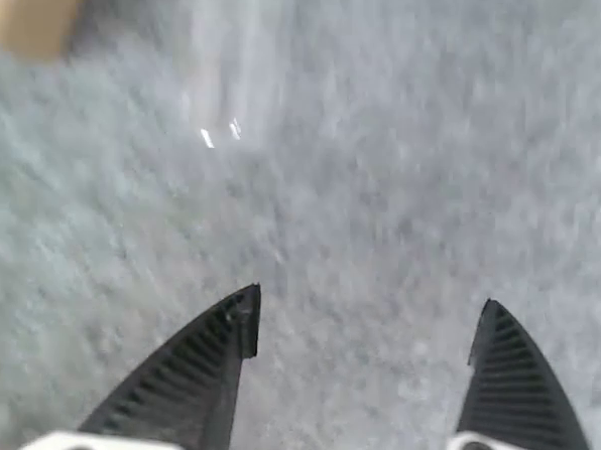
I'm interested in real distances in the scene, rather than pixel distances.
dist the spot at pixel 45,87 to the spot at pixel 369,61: 13.0 cm.
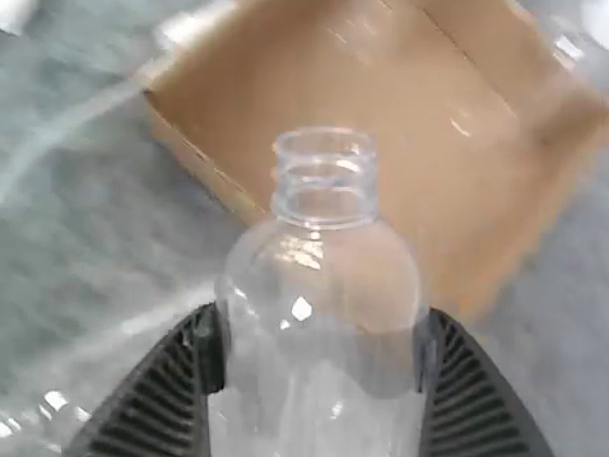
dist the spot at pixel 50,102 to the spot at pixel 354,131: 15.1 cm.
